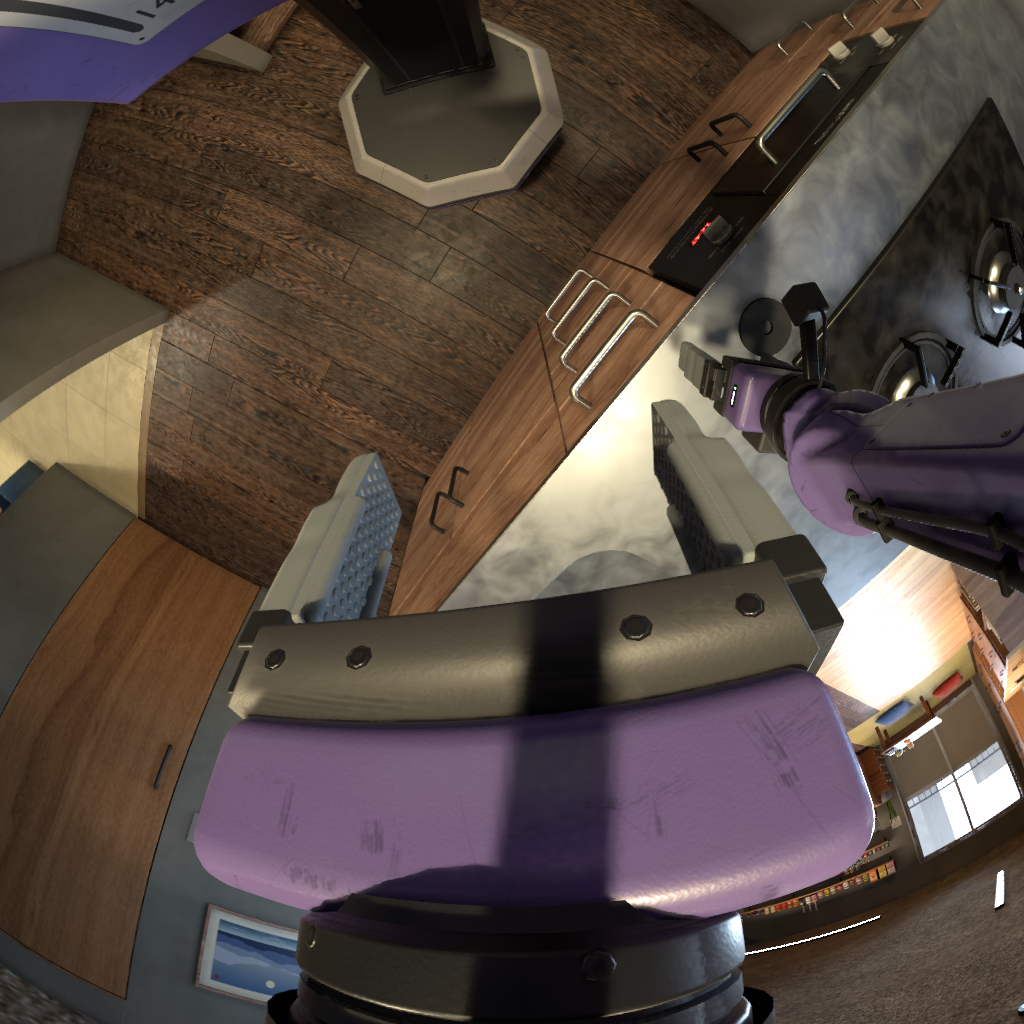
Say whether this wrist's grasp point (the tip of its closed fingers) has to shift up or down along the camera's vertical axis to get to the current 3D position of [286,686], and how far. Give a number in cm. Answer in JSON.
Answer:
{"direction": "down", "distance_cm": 4.7}

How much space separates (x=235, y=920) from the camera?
2.696 ft

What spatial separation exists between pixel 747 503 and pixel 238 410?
5.481ft

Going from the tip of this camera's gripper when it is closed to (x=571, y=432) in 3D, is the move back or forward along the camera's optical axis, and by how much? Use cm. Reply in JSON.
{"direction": "forward", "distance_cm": 39.8}

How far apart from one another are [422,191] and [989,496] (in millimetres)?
1065

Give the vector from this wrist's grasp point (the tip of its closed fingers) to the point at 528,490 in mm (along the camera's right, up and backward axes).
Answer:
(20, 11, -436)

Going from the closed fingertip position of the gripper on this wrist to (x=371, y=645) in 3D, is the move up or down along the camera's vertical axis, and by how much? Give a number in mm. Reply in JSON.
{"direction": "down", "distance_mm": 40}

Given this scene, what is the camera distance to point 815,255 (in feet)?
1.127

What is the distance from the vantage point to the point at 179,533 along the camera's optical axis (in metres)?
1.706

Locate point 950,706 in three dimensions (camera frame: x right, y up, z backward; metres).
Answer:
(5.855, -2.597, -3.383)

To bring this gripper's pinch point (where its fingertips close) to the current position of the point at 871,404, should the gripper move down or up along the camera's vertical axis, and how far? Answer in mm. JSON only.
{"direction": "up", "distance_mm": 47}

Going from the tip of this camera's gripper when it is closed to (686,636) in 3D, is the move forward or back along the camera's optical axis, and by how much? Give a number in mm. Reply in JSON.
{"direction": "back", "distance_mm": 96}

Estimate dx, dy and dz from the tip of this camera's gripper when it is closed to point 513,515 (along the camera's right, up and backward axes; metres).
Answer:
(0.000, -0.023, -0.442)

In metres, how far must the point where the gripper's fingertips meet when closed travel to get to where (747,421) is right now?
0.238

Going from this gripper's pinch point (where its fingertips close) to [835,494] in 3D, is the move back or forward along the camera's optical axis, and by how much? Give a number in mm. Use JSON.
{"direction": "forward", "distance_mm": 59}

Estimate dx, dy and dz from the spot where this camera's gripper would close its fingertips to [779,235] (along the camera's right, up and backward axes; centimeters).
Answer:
(27.6, 26.9, -18.5)

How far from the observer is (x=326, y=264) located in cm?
107.6

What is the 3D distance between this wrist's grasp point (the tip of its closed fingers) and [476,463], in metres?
0.792

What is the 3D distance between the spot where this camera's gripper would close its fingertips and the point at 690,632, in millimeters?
104

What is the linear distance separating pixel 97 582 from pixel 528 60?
2.354 metres
